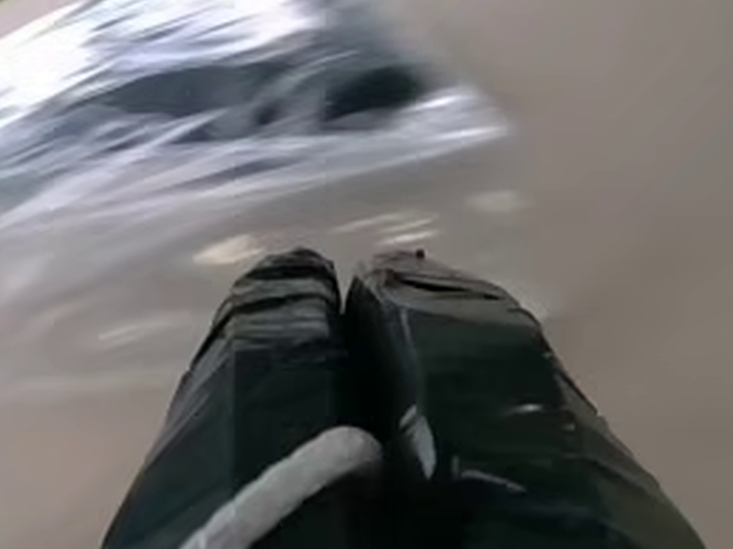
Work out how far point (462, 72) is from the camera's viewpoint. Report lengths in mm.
361 millimetres
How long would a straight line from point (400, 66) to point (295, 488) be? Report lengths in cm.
32.0 centimetres
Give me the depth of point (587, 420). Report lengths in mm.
72 millimetres
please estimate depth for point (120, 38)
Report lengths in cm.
45.3 centimetres
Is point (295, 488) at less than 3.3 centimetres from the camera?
No
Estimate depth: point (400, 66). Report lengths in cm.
37.1 centimetres
